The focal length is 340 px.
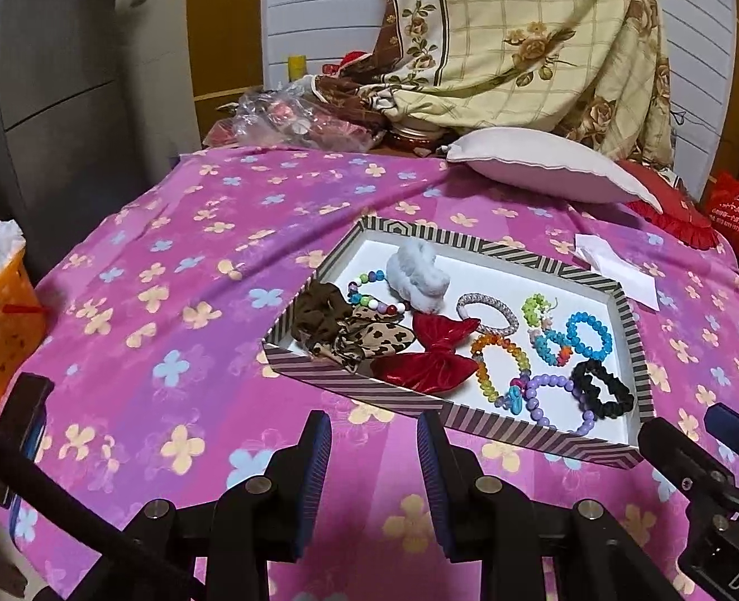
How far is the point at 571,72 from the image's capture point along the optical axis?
65.6cm

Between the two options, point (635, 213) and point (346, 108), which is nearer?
point (635, 213)

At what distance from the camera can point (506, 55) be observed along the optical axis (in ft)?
2.389

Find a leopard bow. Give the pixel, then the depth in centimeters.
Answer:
(359,340), 24.9 centimeters

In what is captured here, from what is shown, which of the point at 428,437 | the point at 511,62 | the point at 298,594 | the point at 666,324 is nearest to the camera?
the point at 428,437

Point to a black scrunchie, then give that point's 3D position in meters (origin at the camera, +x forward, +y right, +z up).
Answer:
(602, 390), at (0.262, 0.220, -0.080)

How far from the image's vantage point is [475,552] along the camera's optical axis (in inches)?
2.41

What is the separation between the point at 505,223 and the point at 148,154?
163.8 cm

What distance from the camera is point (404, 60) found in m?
0.859

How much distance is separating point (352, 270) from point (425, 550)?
0.292 metres

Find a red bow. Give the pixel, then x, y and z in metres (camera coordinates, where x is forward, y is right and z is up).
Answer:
(426, 356), at (0.270, 0.046, -0.045)

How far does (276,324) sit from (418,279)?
13.1 cm

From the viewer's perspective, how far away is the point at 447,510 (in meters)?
0.070

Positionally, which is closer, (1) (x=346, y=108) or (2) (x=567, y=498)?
(2) (x=567, y=498)

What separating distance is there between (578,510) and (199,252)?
1.572 ft

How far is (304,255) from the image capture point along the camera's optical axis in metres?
0.416

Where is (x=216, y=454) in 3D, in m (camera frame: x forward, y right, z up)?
(0.222, -0.117, -0.113)

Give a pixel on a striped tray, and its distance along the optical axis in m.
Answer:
[353, 390], 0.253 m

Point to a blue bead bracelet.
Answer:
[588,337]

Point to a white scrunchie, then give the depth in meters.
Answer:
(418, 278), 0.311 meters

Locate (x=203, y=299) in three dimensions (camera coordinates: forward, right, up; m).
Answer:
(0.342, -0.180, 0.004)

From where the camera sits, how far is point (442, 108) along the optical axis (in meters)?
0.785

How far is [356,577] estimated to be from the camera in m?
0.161
